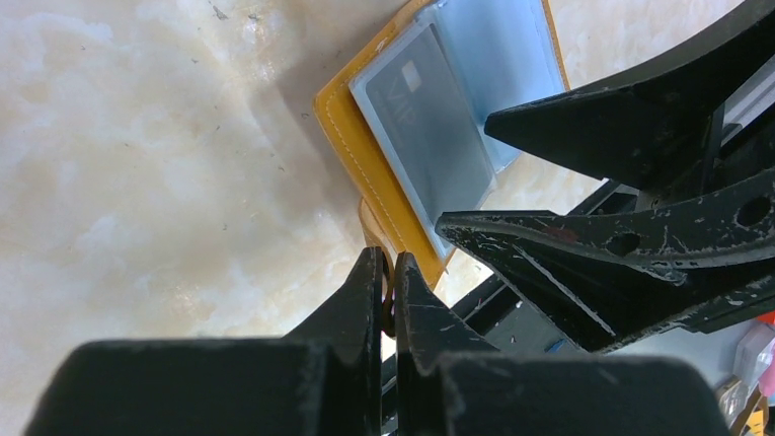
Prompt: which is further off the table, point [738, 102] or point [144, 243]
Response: Point [738, 102]

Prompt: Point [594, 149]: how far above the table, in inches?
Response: 2.2 in

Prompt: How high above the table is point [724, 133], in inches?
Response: 4.1 in

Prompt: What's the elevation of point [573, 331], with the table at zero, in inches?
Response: 3.2 in

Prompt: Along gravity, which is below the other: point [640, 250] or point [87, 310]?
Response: Point [87, 310]

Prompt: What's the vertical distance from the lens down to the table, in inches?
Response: 6.4 in

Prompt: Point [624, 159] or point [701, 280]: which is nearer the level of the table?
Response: Point [624, 159]

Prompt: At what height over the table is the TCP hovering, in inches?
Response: 2.0 in

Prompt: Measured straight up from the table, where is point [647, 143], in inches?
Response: 3.0 in

